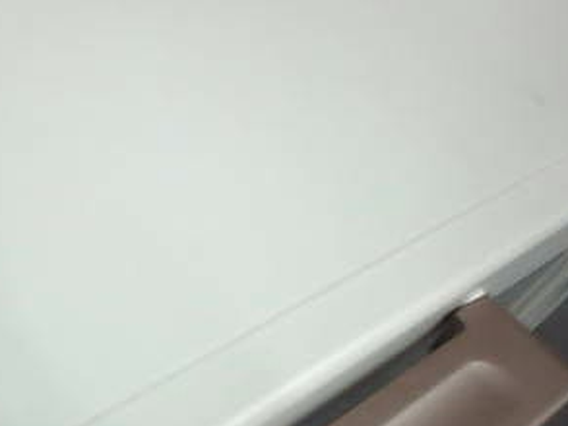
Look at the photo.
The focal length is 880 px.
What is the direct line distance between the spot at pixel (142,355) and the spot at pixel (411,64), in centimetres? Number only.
10.5
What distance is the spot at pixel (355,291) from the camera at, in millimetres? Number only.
150
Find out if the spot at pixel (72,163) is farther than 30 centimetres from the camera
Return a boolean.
false
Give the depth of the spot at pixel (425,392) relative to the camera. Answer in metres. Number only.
0.160
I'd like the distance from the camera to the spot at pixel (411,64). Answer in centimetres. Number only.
20.3
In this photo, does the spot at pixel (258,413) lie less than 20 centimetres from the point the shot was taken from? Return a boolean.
true
